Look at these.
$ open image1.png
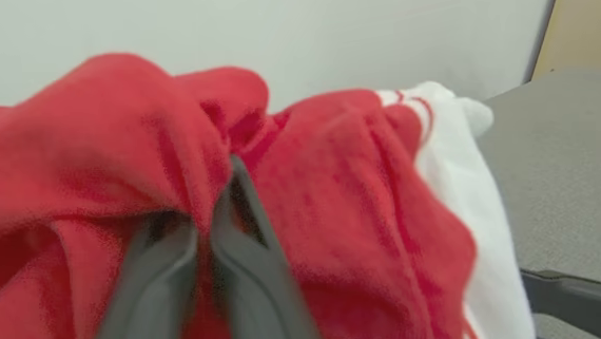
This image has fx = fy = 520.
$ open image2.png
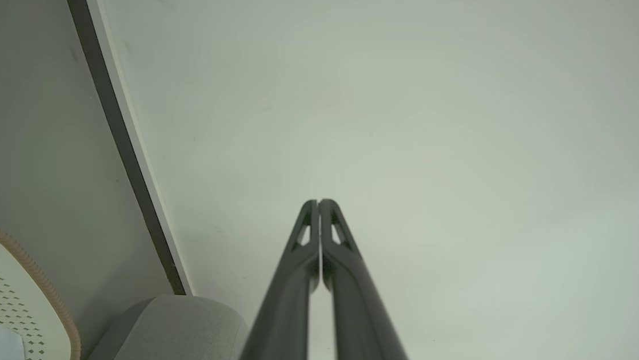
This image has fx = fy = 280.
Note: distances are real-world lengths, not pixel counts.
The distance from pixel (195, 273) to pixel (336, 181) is 576mm.
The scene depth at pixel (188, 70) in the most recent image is 587mm.
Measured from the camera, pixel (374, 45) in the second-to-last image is 1067mm away.
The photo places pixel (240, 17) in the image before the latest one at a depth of 769mm.
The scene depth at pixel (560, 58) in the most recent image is 558mm.
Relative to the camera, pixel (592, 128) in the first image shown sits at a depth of 901mm.
